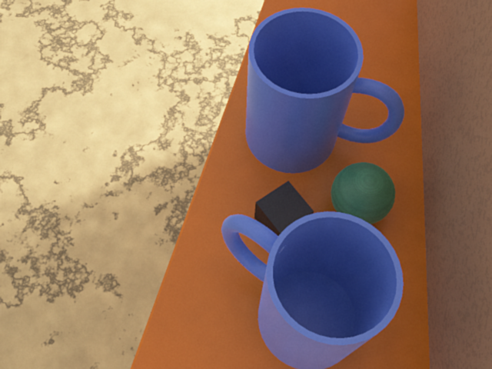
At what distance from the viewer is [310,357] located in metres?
0.28

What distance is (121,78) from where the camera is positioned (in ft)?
4.76

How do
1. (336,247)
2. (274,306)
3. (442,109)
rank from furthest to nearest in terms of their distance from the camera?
(442,109), (336,247), (274,306)

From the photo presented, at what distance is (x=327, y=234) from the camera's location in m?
0.28

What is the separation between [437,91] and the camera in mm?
377

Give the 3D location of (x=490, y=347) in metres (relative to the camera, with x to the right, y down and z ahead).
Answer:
(0.117, 0.078, 0.250)

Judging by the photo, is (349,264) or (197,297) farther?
(197,297)

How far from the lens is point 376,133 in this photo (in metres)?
0.36

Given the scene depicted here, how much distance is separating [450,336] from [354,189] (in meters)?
0.10

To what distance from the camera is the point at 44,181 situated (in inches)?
51.58

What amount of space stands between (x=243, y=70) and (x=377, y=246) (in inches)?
8.43

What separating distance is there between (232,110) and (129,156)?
3.214 ft

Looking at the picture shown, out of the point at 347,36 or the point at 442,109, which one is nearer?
the point at 347,36

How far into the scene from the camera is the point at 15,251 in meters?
1.23

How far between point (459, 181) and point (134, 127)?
3.799 feet

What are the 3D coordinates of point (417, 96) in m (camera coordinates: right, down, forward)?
(0.136, -0.070, 0.419)

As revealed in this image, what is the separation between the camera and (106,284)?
3.938 feet
